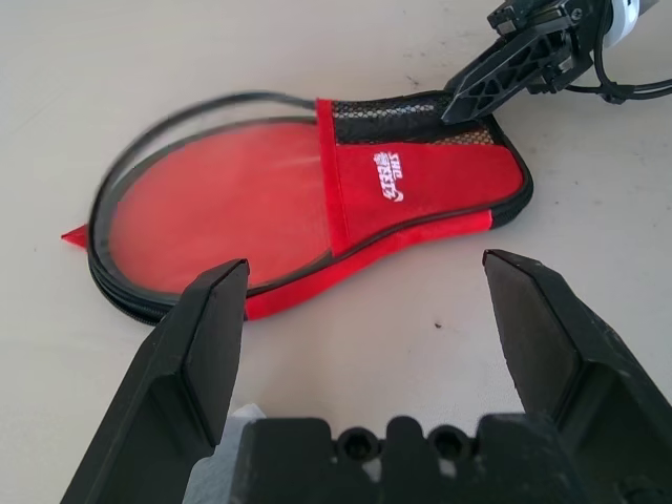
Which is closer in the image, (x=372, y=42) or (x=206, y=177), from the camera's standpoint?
(x=206, y=177)

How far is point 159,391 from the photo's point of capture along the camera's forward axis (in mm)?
74

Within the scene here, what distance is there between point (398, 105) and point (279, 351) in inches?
7.15

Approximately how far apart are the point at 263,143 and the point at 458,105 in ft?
0.454

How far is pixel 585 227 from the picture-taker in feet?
0.798

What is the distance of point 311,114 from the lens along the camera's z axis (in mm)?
344

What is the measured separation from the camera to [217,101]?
0.372m

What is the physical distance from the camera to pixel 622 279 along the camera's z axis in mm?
220

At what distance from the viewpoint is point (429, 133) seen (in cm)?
28.0

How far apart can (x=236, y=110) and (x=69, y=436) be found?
0.886ft

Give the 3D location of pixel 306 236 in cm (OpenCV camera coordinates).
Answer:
(-1.8, -1.0, 24.3)

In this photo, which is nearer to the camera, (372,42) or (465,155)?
(465,155)

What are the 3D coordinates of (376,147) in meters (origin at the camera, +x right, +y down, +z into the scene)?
(0.026, -0.069, 0.268)

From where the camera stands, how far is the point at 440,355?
0.667ft

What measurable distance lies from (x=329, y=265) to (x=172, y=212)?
11.8 centimetres

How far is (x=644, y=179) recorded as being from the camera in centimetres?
26.2

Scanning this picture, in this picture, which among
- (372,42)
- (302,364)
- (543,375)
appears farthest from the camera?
(372,42)

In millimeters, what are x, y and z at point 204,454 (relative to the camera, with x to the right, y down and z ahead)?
(-28, 42, 87)

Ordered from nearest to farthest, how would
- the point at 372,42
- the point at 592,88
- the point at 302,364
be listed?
the point at 302,364
the point at 592,88
the point at 372,42

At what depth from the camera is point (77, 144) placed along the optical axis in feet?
1.153

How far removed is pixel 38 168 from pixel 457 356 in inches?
13.78

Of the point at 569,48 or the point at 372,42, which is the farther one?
the point at 372,42
